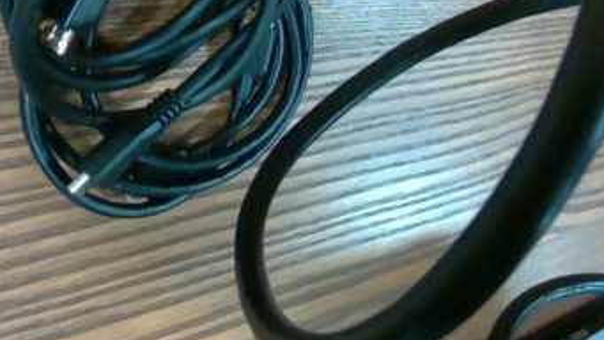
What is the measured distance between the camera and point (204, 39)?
19.6cm

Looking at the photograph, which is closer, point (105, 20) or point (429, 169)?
point (105, 20)

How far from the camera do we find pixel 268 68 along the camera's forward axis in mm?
220

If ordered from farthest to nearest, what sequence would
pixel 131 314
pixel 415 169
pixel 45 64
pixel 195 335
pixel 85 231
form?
1. pixel 415 169
2. pixel 195 335
3. pixel 131 314
4. pixel 85 231
5. pixel 45 64

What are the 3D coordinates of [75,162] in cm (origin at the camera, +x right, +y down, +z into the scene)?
(-7.4, -0.2, 18.9)

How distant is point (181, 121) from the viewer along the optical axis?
0.714 feet

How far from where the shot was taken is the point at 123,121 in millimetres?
188

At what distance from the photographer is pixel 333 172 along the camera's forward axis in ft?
0.871

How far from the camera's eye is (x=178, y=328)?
24.9 cm

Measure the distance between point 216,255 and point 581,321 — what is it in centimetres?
31.5

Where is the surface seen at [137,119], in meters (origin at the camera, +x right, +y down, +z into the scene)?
(-0.052, -0.016, 0.182)

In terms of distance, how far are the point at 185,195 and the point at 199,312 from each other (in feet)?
0.206

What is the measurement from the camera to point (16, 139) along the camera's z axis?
0.190m

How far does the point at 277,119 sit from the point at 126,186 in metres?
0.061

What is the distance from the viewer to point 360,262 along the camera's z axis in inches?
11.62

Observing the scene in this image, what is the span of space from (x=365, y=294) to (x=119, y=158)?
171 millimetres

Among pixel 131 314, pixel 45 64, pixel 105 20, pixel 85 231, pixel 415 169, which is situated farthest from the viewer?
pixel 415 169

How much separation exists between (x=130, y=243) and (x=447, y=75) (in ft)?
0.548

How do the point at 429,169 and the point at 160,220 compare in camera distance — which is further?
the point at 429,169

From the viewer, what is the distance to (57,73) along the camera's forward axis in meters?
0.168

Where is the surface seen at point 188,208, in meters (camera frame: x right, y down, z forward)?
(-0.045, 0.016, 0.232)

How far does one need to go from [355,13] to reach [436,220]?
12.9 centimetres

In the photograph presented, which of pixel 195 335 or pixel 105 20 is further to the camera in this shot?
pixel 195 335
